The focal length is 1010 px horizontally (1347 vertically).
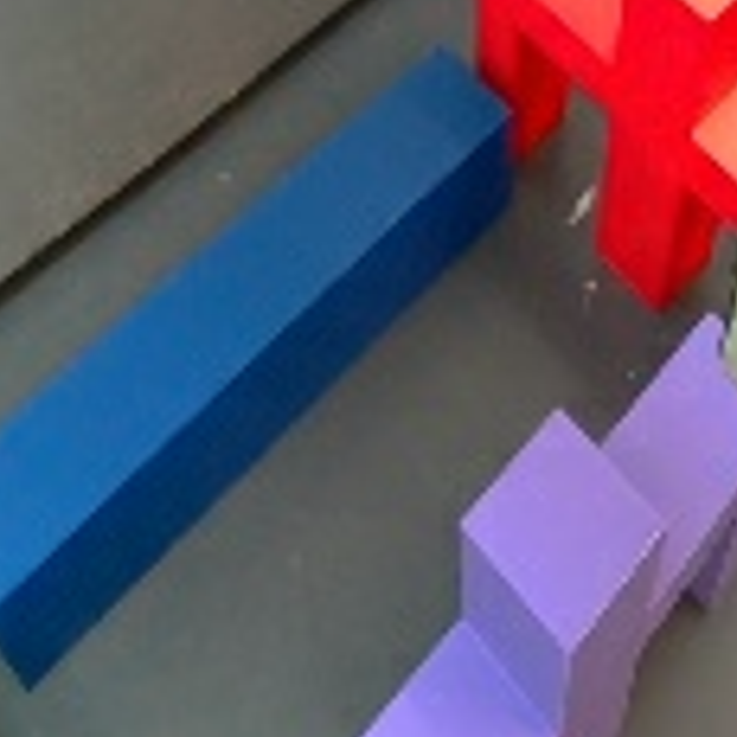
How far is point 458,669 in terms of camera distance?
22.3 cm

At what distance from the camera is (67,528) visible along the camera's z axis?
0.924 feet

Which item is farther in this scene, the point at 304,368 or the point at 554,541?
the point at 304,368

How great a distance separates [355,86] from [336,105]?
0.011m

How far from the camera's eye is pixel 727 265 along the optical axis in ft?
1.130

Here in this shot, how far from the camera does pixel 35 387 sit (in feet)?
1.141

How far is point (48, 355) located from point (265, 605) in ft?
0.350

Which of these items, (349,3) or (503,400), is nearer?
(503,400)

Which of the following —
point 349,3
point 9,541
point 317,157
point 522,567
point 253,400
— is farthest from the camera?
point 349,3

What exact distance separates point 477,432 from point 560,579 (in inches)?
5.22

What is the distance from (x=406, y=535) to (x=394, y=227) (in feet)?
0.237

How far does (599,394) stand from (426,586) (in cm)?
7.6

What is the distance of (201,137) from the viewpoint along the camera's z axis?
39.0cm

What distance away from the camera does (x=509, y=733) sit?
0.215m

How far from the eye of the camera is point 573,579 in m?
0.193

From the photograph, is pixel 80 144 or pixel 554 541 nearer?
pixel 554 541

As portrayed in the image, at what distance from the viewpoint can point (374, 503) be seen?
1.043 ft

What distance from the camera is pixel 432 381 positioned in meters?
0.335

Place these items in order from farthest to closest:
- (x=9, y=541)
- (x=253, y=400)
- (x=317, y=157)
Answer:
(x=317, y=157) → (x=253, y=400) → (x=9, y=541)

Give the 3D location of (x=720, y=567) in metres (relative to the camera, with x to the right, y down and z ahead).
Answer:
(0.100, 0.042, 0.277)

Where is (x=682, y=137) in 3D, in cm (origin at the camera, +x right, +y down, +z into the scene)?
(9.3, -5.1, 28.7)

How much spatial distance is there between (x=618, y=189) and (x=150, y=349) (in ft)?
0.502

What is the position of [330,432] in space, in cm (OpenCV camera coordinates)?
(-1.2, 1.5, 33.0)
